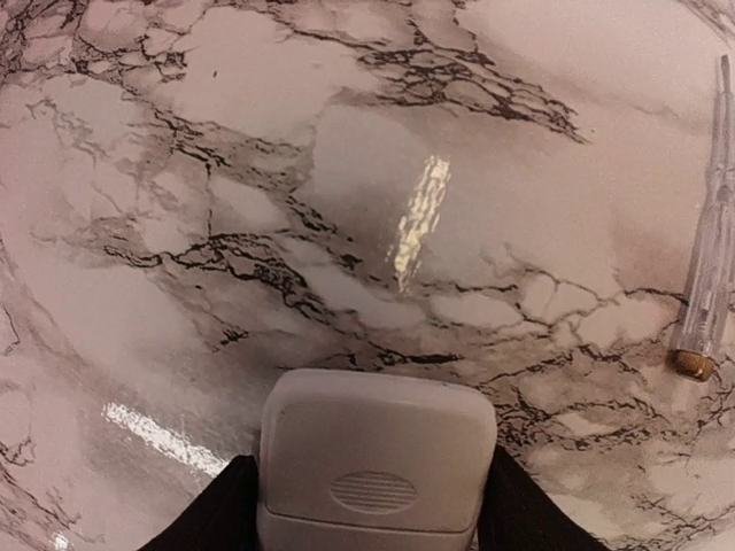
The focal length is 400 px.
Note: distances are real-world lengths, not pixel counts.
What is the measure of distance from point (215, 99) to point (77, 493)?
13.6 centimetres

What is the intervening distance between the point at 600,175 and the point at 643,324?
0.154 ft

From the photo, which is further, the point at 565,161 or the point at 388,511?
the point at 565,161

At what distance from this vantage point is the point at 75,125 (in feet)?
0.337

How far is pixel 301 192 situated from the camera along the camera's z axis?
10.0cm

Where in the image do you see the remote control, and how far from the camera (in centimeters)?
(378, 465), 7.8 centimeters

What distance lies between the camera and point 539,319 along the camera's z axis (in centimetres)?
9.8

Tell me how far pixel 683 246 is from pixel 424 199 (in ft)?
0.294

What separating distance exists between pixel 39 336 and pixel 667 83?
0.769 feet

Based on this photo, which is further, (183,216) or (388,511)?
(183,216)

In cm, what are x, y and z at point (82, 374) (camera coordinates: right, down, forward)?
(-8.5, 3.1, 9.8)

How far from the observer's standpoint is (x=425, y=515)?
3.05 inches

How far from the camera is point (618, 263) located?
0.099m

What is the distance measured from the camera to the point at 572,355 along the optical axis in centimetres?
9.7

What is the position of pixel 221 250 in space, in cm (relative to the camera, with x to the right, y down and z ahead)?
(-3.6, -0.6, 10.0)

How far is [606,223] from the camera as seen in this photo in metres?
0.099

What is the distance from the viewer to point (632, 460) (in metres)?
0.095
